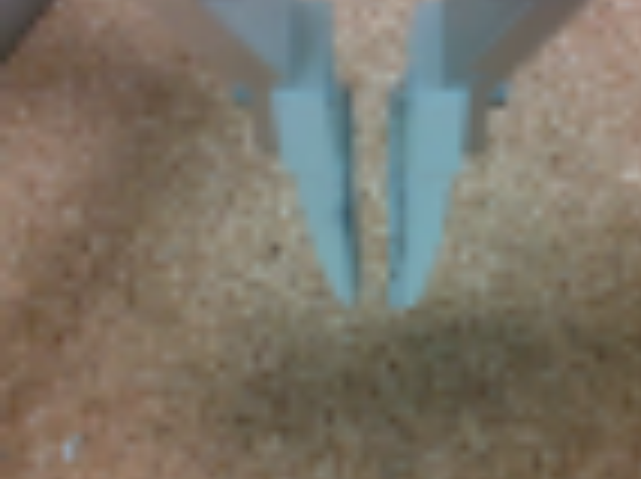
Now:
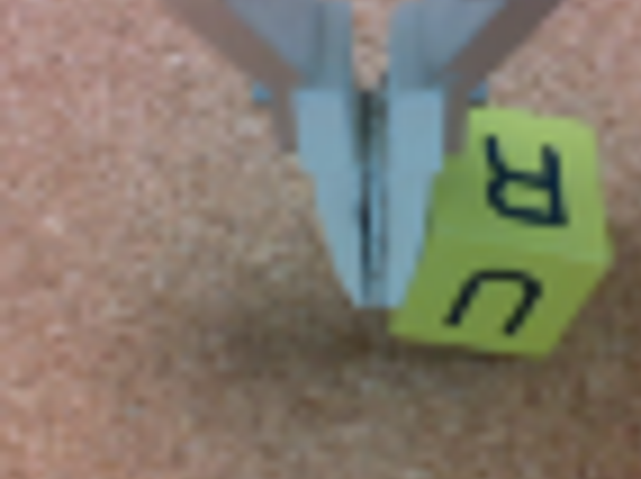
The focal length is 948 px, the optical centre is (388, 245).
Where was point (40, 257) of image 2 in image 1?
[639, 209]
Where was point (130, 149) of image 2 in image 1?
out of view
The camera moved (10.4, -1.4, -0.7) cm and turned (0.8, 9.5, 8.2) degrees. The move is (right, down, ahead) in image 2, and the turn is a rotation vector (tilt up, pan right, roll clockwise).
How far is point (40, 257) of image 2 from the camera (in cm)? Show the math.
Same point in image 1: (639, 209)
Lens distortion: small
With the camera's turn undone = (639, 209) rotated by (-0.8, -9.5, -8.2) degrees = (470, 200)
Shift in x = 470 - 40 = 430 px
Pixels from centre = 470 - 388 = 82 px
Depth = (focal length · move right - pixels from centre · move ahead) / shift = (948 · 10.4 - 82 · (-0.7)) / 430 = (9859.2 - (-57.4)) / 430 = 9916.6 / 430 = 23.1 cm
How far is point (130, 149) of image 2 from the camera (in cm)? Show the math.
Same point in image 1: out of view, so can't triangulate
Depth ≈ 25.1 cm
